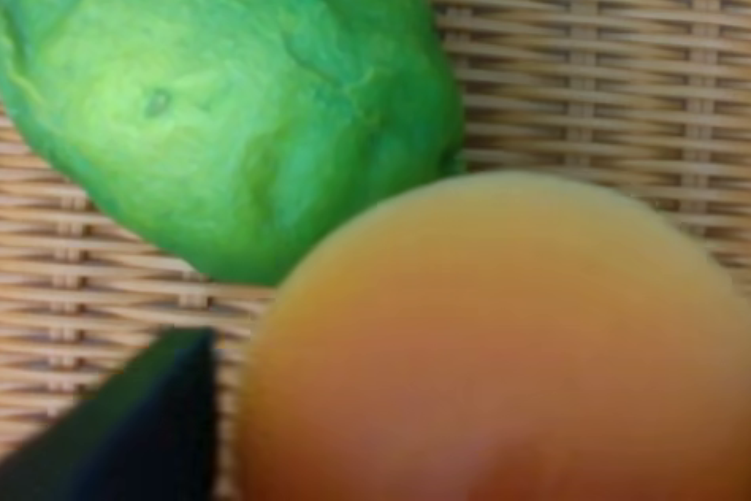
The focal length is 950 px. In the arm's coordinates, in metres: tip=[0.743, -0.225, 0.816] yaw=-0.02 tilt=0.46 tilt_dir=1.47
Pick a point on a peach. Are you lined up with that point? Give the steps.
Peach: pixel (510, 360)
Going straight down, the gripper lands at: (513, 372)
Error right in the picture ≈ -0.002 m
Error up in the picture ≈ 0.006 m
Picture right, in the arm's axes = (cos(yaw), sin(yaw)) = (cos(-0.02), sin(-0.02)) = (1.000, -0.020)
Picture up, in the arm's axes = (-sin(yaw), cos(yaw)) = (0.020, 1.000)
Move = error right × picture right + error up × picture up = -0.002 × (1.000, -0.020) + 0.006 × (0.020, 1.000) = (-0.002, 0.006) m
Target = tip + move = (0.743, -0.225) + (-0.002, 0.006) = (0.741, -0.219) m
Distance to move = √((-0.002)² + 0.006²) = 0.006 m
Lined up (within 0.02 m)? 0.006 < 0.02, so yes
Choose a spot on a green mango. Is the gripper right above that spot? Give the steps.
Green mango: pixel (211, 57)
Going straight down, the gripper lands at: (513, 372)
Error right in the picture ≈ -0.040 m
Error up in the picture ≈ 0.040 m
Picture right, in the arm's axes = (cos(yaw), sin(yaw)) = (cos(-0.02), sin(-0.02)) = (1.000, -0.020)
Picture up, in the arm's axes = (-sin(yaw), cos(yaw)) = (0.020, 1.000)
Move = error right × picture right + error up × picture up = -0.040 × (1.000, -0.020) + 0.040 × (0.020, 1.000) = (-0.039, 0.041) m
Target = tip + move = (0.743, -0.225) + (-0.039, 0.041) = (0.704, -0.184) m
Distance to move = √((-0.039)² + 0.041²) = 0.057 m
Lined up (within 0.02 m)? 0.057 ≥ 0.02, so no
